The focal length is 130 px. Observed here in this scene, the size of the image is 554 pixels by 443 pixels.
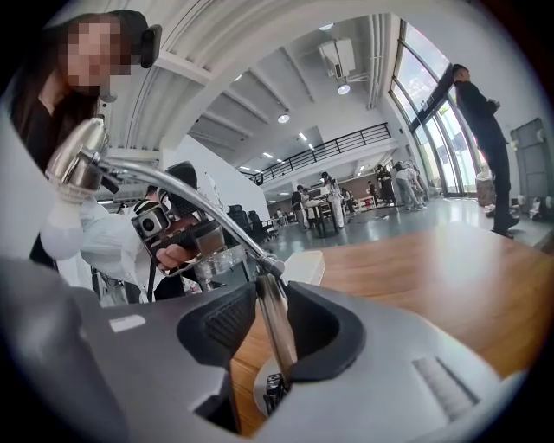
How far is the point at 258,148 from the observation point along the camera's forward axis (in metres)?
7.740

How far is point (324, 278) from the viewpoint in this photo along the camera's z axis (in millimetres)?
489

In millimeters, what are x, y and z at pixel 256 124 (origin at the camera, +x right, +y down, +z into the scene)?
(-1029, -5797, 6877)

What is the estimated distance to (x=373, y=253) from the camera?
546 millimetres

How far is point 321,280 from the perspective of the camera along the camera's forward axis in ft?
1.549

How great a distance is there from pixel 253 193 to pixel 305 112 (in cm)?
560.9

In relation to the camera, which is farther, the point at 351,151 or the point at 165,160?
the point at 351,151

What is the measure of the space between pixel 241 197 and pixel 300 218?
7.372ft

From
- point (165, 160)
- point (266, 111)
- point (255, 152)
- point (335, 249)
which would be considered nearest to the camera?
point (335, 249)

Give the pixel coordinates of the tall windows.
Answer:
(420, 79)

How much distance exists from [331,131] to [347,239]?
20.665 feet

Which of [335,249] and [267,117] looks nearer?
[335,249]

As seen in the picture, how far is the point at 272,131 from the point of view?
7.093 m

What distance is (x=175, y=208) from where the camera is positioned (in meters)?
0.166

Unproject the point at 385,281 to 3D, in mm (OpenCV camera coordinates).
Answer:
(373, 207, 333)

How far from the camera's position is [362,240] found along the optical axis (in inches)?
81.19

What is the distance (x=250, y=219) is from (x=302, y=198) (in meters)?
1.924

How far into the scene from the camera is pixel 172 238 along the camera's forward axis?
0.170 meters
